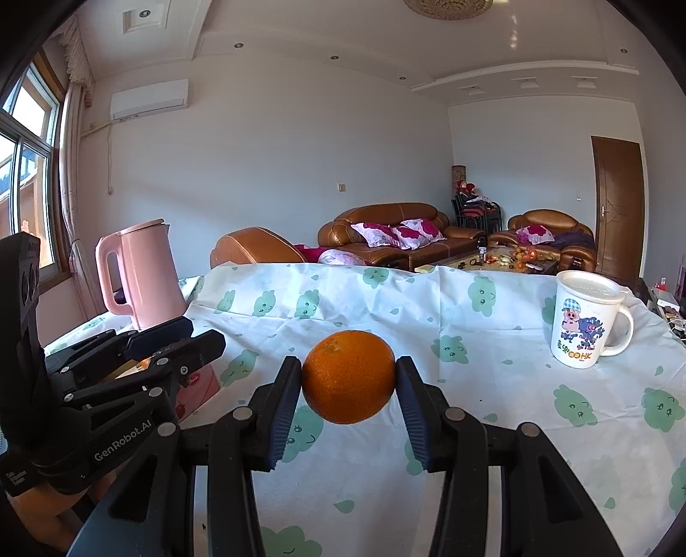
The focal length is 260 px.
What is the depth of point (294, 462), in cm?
17.3
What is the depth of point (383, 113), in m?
3.031
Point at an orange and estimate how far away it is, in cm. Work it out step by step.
Location: (348, 372)
Edge pixels: (302, 377), (395, 377)
Size in pixels = 395 - 302 = 93 px
Physical size ≈ 4.1 cm
Distance from the camera = focal length * physical size / size in pixels = 260 * 4.1 / 93 = 11.5 cm
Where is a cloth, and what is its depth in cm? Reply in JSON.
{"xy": [351, 492], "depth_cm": 14.6}
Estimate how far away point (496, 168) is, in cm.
347.1
